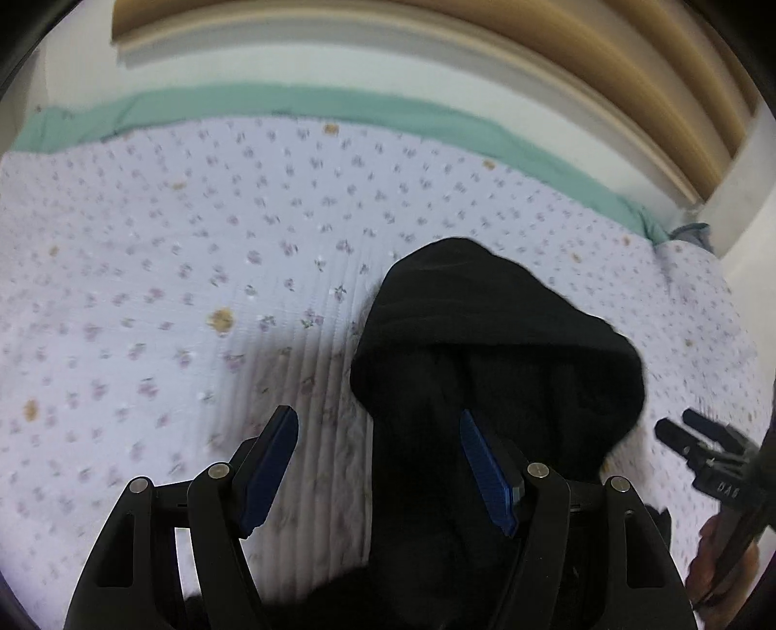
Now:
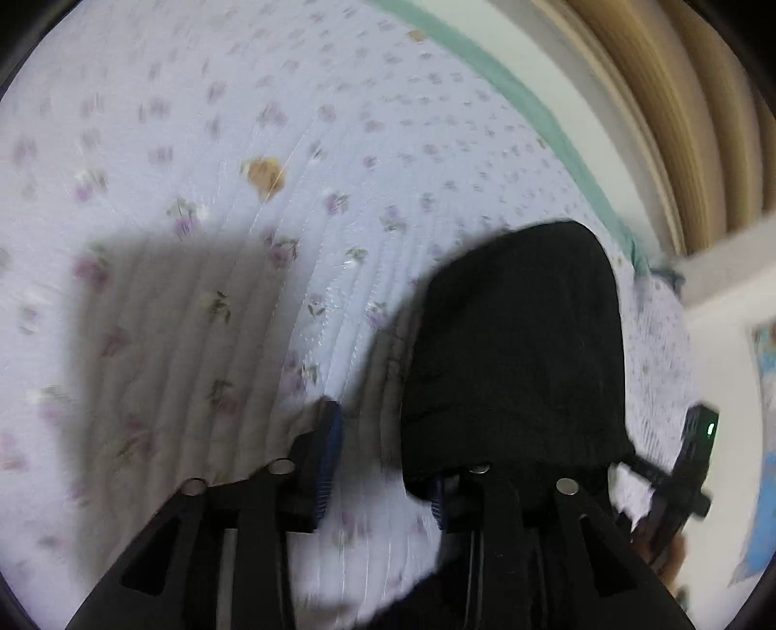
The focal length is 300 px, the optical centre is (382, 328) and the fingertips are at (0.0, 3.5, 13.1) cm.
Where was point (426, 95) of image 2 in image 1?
[353, 183]
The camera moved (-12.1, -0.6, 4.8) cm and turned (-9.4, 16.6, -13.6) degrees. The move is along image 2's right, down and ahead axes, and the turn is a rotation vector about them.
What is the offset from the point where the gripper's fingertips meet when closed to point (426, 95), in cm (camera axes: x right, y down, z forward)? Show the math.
Same point in image 1: (353, 183)
Lens distortion: too large to triangulate
Depth by eye ≈ 20.0 cm
Right of the camera ≈ 3.8 cm
Down from the camera ≈ -20.3 cm
Offset = (right, down, depth) - fingertips = (3.8, -20.3, 20.0) - (0.0, 3.5, 13.1) = (3.8, -23.8, 6.9) cm
Would closing now pinch that exact spot? no
